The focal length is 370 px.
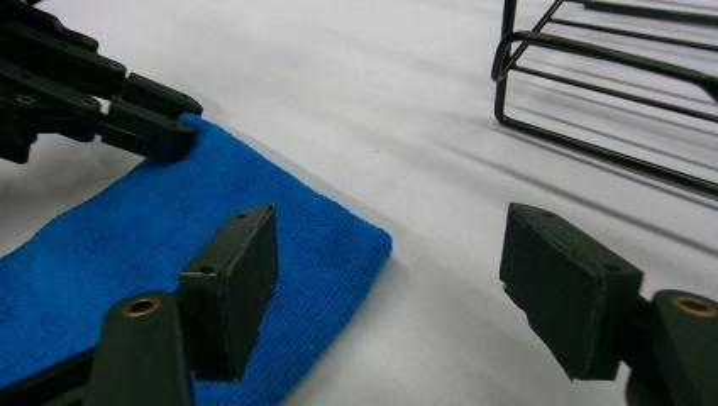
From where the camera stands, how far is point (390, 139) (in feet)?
0.616

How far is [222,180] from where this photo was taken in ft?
0.594

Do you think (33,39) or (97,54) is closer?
(33,39)

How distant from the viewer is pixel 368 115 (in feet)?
0.659

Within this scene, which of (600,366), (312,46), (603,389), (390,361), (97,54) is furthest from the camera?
(312,46)

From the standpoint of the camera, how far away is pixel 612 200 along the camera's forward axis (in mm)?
146

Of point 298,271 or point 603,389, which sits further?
point 298,271

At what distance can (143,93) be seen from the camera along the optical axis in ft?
0.642

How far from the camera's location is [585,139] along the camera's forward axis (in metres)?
0.165

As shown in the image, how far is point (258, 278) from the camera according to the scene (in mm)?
83

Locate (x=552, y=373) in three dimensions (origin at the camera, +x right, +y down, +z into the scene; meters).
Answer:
(0.063, 0.055, 0.118)

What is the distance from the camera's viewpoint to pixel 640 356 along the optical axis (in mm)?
62

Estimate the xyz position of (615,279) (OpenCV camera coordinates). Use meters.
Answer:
(0.045, 0.014, 0.064)

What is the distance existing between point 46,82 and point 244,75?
111 millimetres

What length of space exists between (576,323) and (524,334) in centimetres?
6.1

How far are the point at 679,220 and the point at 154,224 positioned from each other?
0.219 meters

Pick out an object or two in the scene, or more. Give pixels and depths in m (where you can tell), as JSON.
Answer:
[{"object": "wire rack", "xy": [608, 102]}, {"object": "blue cloth", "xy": [126, 246], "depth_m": 0.167}]

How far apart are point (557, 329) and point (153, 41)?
0.348 m
